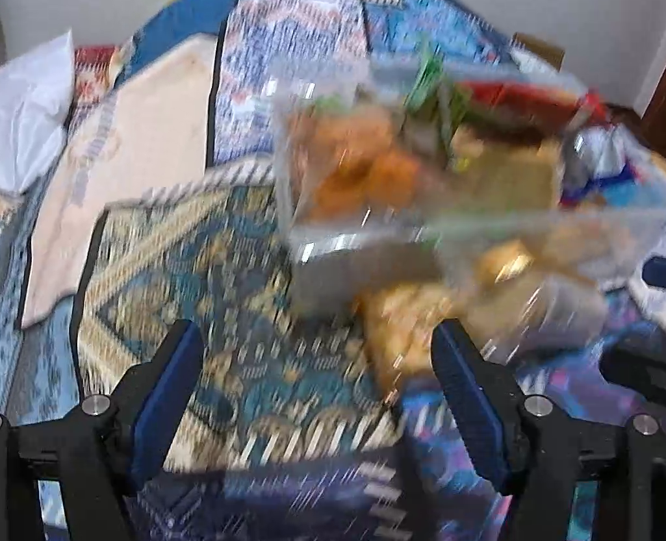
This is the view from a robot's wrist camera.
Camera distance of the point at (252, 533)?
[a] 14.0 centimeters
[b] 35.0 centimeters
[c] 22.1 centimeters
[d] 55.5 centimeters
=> [a]
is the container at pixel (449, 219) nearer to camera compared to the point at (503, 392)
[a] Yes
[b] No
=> [b]
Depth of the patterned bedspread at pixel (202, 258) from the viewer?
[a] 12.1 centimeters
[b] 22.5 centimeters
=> [b]
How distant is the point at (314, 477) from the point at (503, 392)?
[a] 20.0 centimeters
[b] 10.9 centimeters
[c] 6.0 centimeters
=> [b]
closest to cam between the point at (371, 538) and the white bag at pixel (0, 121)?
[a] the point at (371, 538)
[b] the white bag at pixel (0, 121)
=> [a]
